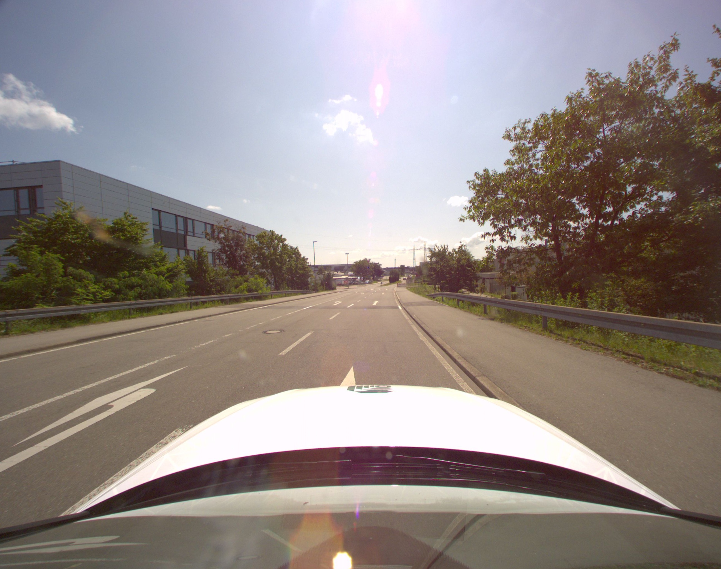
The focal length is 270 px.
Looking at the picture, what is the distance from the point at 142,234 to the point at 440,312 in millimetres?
15752

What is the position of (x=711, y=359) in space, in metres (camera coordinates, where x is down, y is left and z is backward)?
(1.11, -5.05, -3.94)

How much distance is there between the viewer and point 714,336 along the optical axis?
346cm

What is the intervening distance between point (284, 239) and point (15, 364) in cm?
3079

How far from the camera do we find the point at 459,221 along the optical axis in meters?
12.8

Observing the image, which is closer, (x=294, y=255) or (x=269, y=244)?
(x=269, y=244)

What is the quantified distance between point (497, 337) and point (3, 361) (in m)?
10.8

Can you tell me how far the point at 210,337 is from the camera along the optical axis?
7.68 m

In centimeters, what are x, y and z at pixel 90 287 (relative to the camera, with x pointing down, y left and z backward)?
(17, 1045, -1024)

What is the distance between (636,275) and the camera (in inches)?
319

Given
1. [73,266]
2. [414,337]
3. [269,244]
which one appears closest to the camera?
[414,337]

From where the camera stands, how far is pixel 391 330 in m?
8.59

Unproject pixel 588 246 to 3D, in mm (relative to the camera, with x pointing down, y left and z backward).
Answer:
(-1554, -9542, -11564)

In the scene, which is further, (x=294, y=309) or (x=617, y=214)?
(x=294, y=309)

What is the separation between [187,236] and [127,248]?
26095 mm

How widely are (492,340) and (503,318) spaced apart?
11.3 ft

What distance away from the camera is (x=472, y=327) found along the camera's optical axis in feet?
26.7

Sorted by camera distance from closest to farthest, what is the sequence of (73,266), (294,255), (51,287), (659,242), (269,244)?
(659,242), (51,287), (73,266), (269,244), (294,255)

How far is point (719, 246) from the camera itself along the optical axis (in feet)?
18.4

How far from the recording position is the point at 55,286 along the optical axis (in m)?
10.3

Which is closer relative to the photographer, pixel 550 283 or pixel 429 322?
pixel 429 322

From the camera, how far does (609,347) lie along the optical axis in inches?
192

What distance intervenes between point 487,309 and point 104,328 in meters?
14.3
